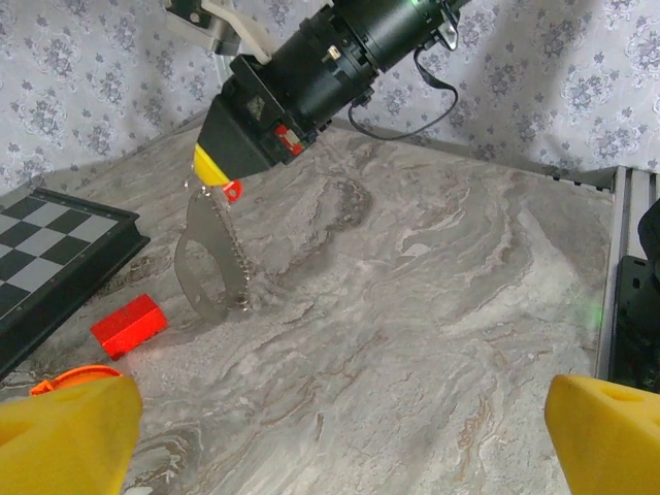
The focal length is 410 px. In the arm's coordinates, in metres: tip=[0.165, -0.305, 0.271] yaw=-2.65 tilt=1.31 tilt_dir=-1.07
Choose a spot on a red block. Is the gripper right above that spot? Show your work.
Red block: at (134, 324)
Where the gripper would land: below the image
Offset right in the image ≈ -0.207 m
Offset up in the image ≈ 0.197 m
Image right, in the arm's axes = (cos(yaw), sin(yaw)) = (cos(-2.65), sin(-2.65)) = (-0.882, -0.472)
Image up, in the arm's axes = (-sin(yaw), cos(yaw)) = (0.472, -0.882)
Move = offset right × image right + offset up × image up = -0.207 × (-0.882, -0.472) + 0.197 × (0.472, -0.882) = (0.276, -0.076) m
Target = tip + move = (0.165, -0.305) + (0.276, -0.076) = (0.441, -0.381) m
Distance to move = √(0.276² + (-0.076)²) = 0.286 m
Lined up (within 0.02 m)? 0.286 ≥ 0.02, so no
